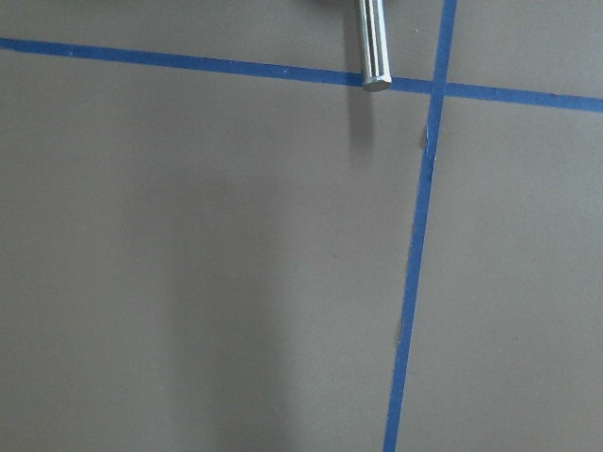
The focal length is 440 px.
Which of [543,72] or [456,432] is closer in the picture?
[543,72]

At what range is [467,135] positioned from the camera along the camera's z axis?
335mm

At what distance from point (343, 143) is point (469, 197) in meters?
0.107

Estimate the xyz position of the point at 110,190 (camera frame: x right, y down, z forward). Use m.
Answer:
(-0.154, -0.027, 0.349)

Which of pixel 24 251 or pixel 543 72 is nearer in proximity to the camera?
pixel 543 72

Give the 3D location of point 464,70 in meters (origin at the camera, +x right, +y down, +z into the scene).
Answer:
(0.124, -0.118, 0.332)

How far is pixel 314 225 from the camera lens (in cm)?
34.4

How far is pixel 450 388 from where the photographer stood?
350 millimetres

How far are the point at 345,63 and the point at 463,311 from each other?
0.704 feet

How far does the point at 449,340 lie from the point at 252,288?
6.40 inches

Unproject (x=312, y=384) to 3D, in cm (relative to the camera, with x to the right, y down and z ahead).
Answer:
(0.8, 13.0, 35.4)

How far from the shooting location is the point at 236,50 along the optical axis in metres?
0.337

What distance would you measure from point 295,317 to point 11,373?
0.243m

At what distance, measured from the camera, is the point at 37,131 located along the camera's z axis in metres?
0.347

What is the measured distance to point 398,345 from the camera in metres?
0.349

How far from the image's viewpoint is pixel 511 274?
34.2cm

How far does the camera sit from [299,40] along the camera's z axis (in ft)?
1.096

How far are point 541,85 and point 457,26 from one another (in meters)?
0.078

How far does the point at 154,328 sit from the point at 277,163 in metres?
0.167

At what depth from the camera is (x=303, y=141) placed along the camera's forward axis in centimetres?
34.0
